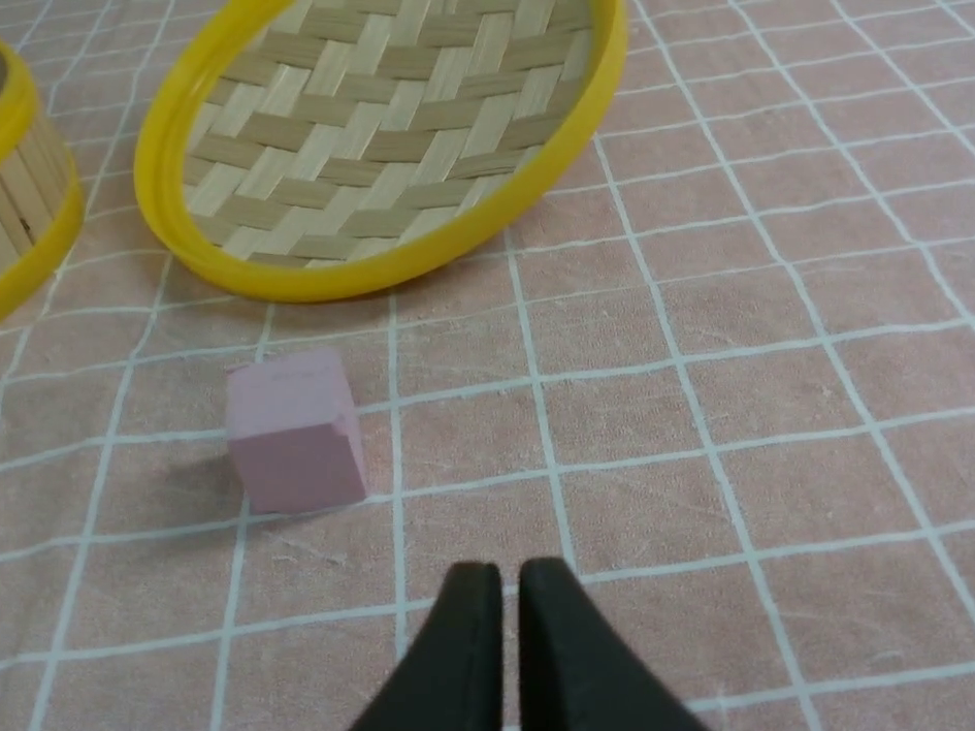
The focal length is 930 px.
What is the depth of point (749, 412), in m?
0.289
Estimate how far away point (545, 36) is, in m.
0.387
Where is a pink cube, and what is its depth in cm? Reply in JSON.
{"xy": [293, 419], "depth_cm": 26.4}
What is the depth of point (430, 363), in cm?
32.4
